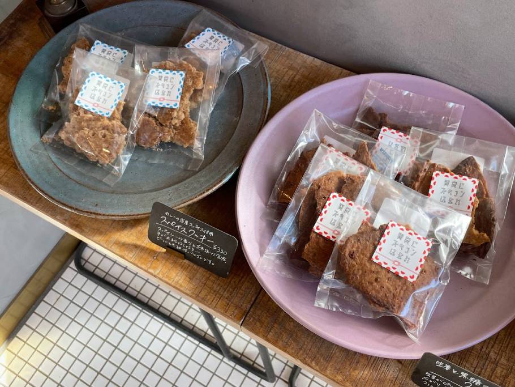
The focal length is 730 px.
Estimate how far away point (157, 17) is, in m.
0.76
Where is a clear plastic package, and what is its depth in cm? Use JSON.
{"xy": [393, 256], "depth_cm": 59.0}
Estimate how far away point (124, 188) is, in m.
0.67
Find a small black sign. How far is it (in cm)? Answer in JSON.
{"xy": [192, 239], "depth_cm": 62.7}
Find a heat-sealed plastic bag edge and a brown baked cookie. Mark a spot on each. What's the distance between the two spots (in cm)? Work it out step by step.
Heat-sealed plastic bag edge: at (404, 111), depth ≈ 69.0 cm
Brown baked cookie: at (382, 277), depth ≈ 58.7 cm
Difference across the image ≈ 15.1 cm
Depth difference = 69.0 - 58.7 = 10.3 cm
Total distance = sqrt(difference across the image^2 + depth difference^2) = sqrt(15.1^2 + 10.3^2) = 18.3 cm
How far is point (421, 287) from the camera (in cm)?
58.9
